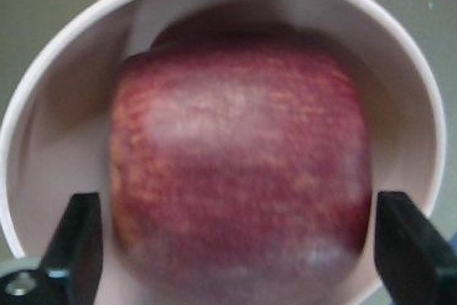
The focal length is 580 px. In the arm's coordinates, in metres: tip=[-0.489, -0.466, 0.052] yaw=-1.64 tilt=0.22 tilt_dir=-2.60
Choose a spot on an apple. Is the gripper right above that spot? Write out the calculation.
Apple: pixel (242, 175)
Going straight down, the gripper lands at: (237, 220)
Offset right in the picture ~ -0.002 m
Offset up in the picture ~ 0.022 m
Picture right, in the arm's axes = (cos(yaw), sin(yaw)) = (cos(-1.64), sin(-1.64)) = (-0.069, -0.998)
Picture up, in the arm's axes = (-sin(yaw), cos(yaw)) = (0.998, -0.069)
Move = offset right * picture right + offset up * picture up = -0.002 * (-0.069, -0.998) + 0.022 * (0.998, -0.069) = (0.022, 0.000) m
Target = tip + move = (-0.489, -0.466) + (0.022, 0.000) = (-0.467, -0.466) m
Distance to move = sqrt(0.022**2 + 0.000**2) = 0.022 m
Lined up (within 0.02 m)? 0.022 >= 0.02, so no
